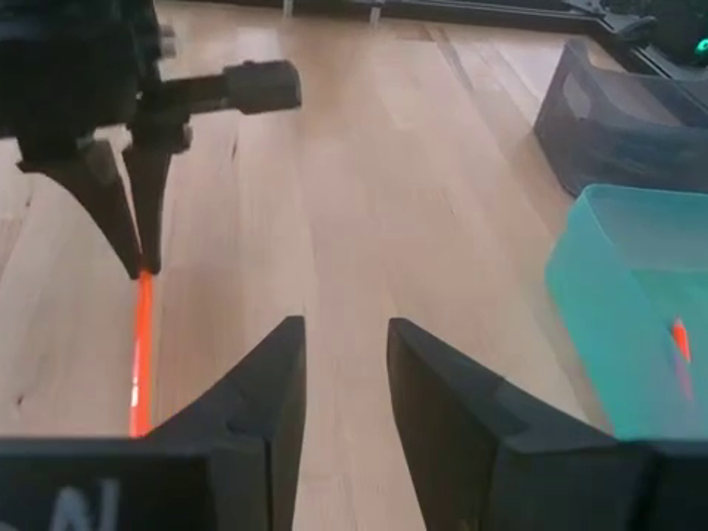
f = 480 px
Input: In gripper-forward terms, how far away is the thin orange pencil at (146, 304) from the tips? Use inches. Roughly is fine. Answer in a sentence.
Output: Along the tool axis, the thin orange pencil at (146, 304) sits beyond the tool tip by 6in.
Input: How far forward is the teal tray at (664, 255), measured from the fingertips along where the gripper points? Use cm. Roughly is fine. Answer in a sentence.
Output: Measured along the approach axis, the fingertips are short of the teal tray at (664, 255) by 23cm.
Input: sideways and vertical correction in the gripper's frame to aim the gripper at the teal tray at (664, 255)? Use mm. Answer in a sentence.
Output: In gripper coordinates, pointing the fingers straight at the teal tray at (664, 255) calls for a shift of 248mm right and 61mm down.
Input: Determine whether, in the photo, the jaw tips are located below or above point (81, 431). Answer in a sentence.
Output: In the photo, the jaw tips are above point (81, 431).
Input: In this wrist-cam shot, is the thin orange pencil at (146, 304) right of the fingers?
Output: no
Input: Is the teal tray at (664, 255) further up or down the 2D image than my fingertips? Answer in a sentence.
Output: In the 2D image, the teal tray at (664, 255) appears further up.
